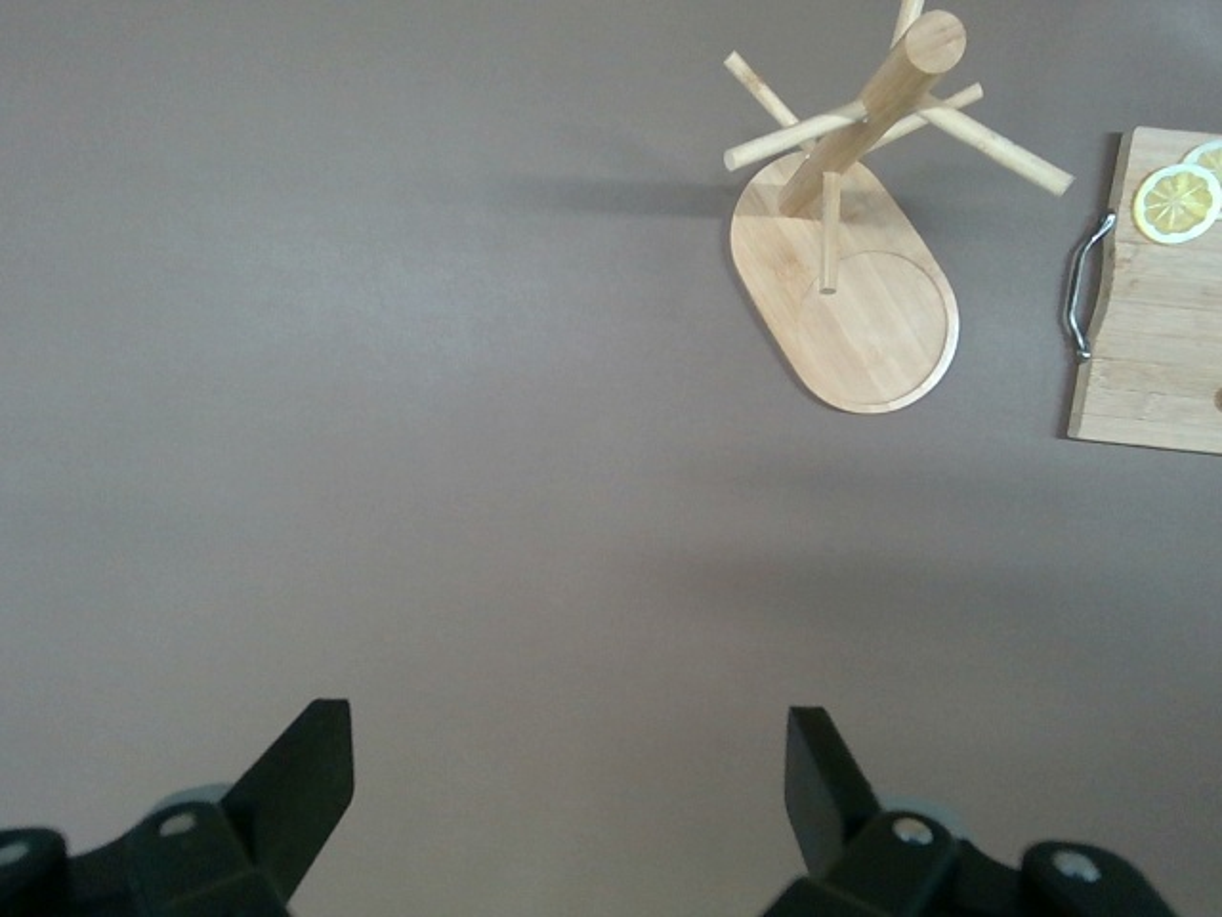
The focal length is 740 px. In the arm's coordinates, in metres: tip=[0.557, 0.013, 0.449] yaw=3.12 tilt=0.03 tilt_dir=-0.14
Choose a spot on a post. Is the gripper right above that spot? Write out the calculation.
Post: pixel (930, 46)
Spot straight below the gripper: (621, 495)
Error right in the picture ≈ 0.136 m
Error up in the picture ≈ 0.218 m
Picture right, in the arm's axes = (cos(yaw), sin(yaw)) = (cos(3.12), sin(3.12)) = (-1.000, 0.022)
Picture up, in the arm's axes = (-sin(yaw), cos(yaw)) = (-0.022, -1.000)
Move = error right · picture right + error up · picture up = 0.136 · (-1.000, 0.022) + 0.218 · (-0.022, -1.000) = (-0.141, -0.215) m
Target = tip + move = (0.557, 0.013) + (-0.141, -0.215) = (0.416, -0.202) m
Length of the move = √((-0.141)² + (-0.215)²) = 0.257 m
Lined up (within 0.02 m)? 0.257 ≥ 0.02, so no
